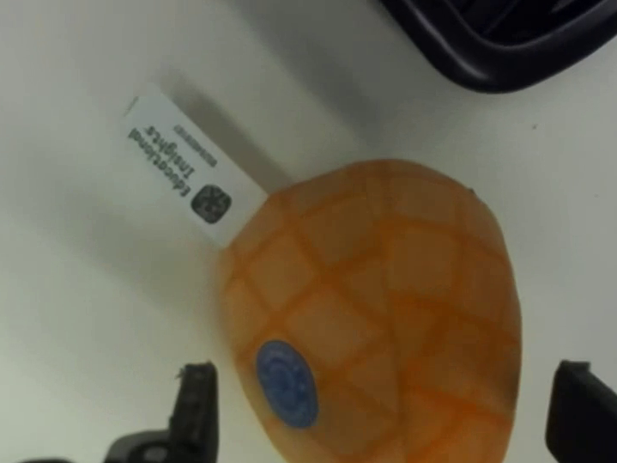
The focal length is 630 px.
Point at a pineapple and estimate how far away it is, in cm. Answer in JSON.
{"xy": [385, 319], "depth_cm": 13.8}
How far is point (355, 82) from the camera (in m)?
0.207
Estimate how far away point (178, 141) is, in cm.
16.7
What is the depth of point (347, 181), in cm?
15.5
